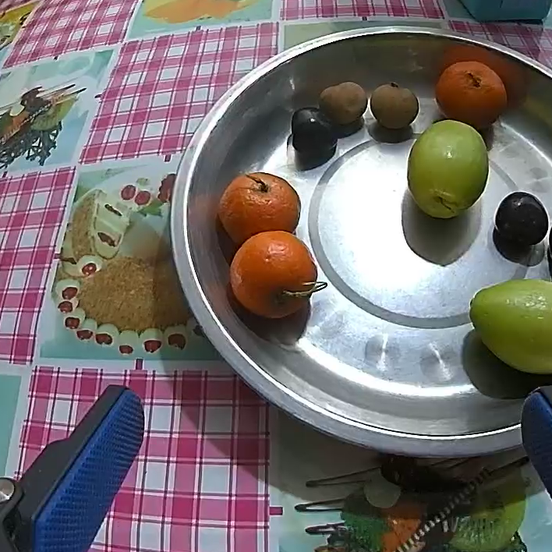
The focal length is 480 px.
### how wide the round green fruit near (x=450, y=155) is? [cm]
about 3.7 cm

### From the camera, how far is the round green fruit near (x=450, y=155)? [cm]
about 20.8 cm

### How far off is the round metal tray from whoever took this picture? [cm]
about 20.1 cm

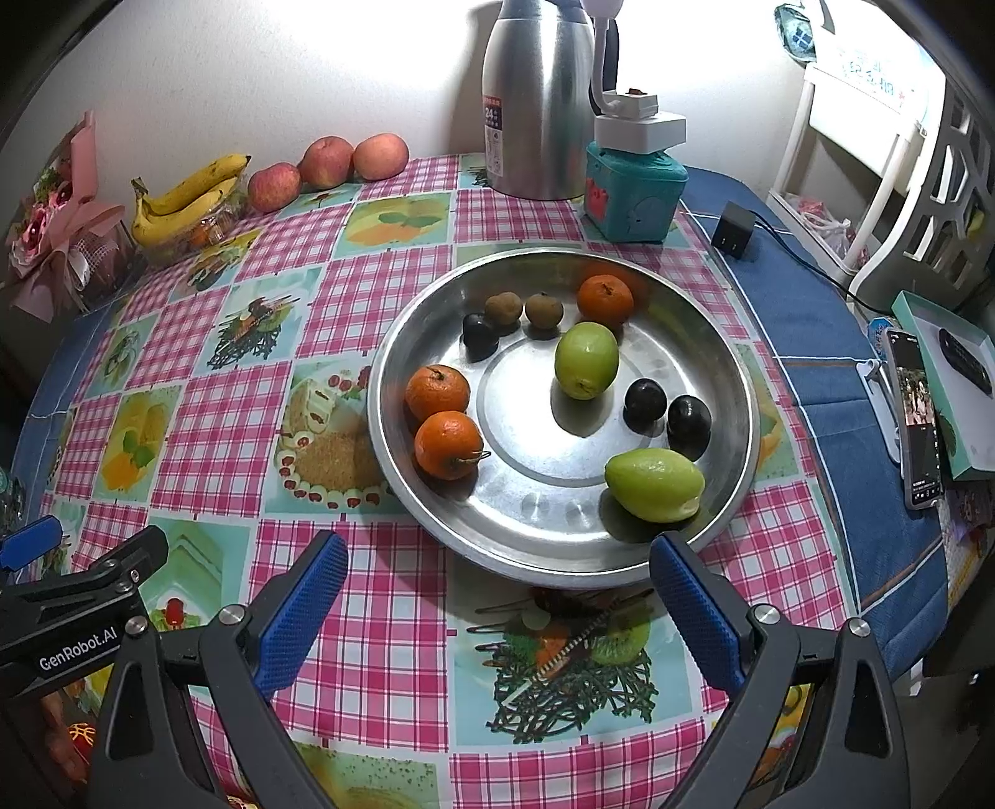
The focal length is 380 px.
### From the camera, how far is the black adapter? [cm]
about 29.6 cm

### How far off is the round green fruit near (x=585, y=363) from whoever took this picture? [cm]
about 20.9 cm

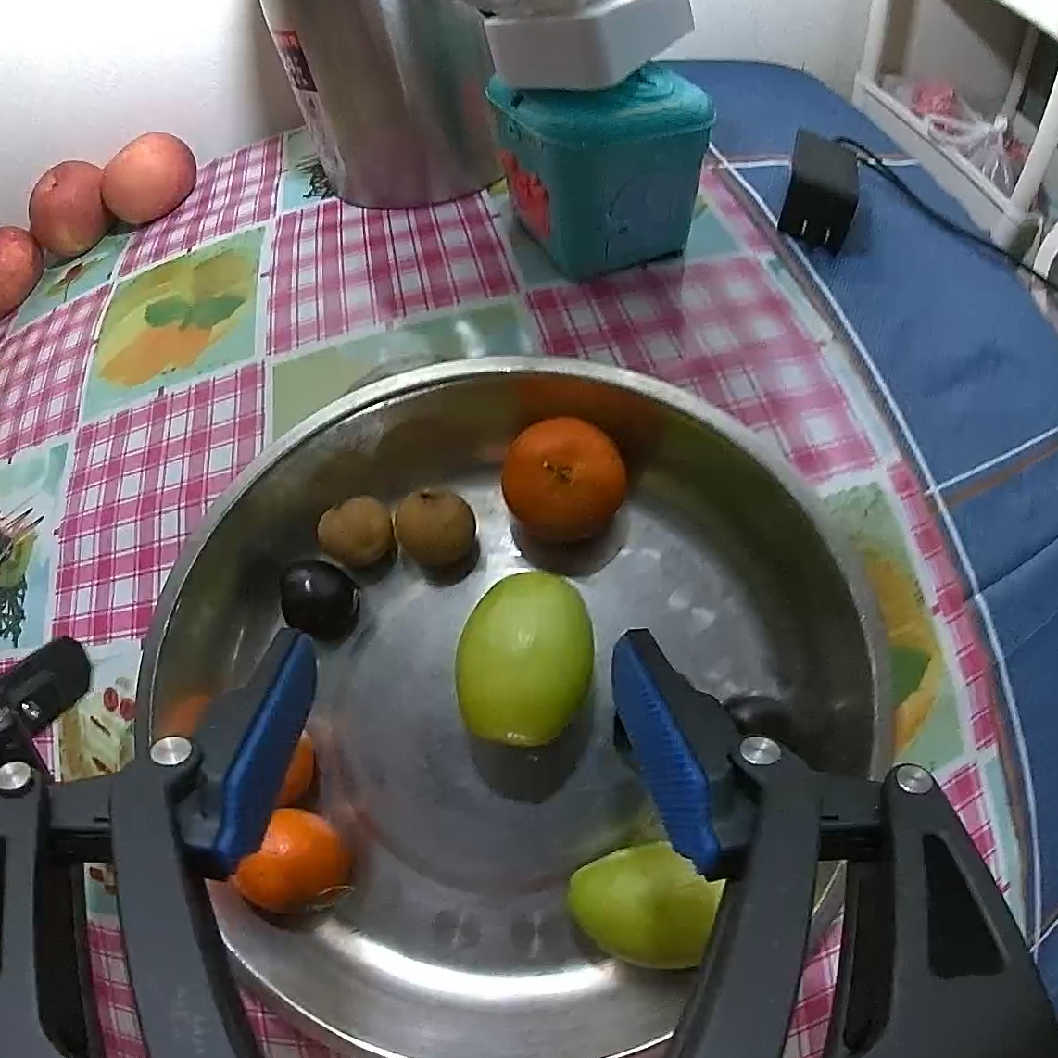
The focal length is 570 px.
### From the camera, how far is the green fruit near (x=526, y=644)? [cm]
about 14.5 cm

